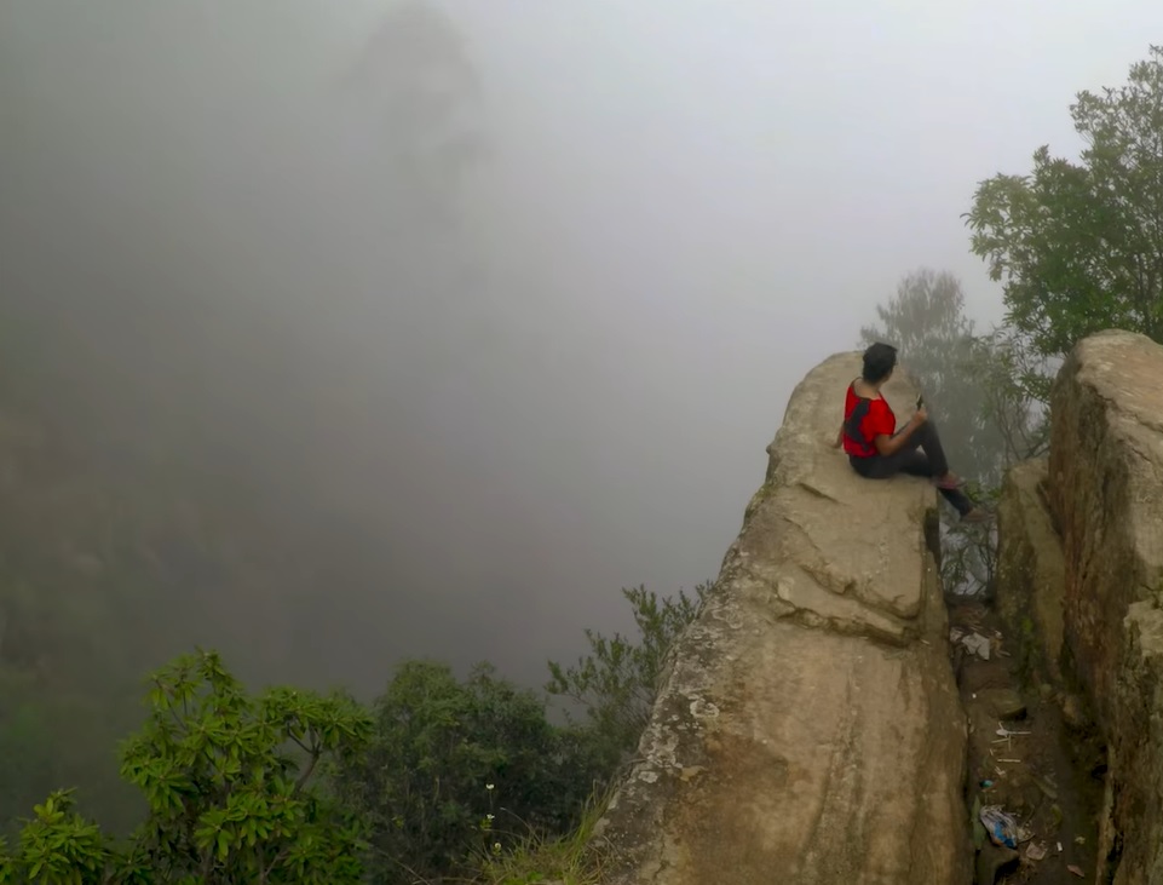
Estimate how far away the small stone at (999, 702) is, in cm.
653.1
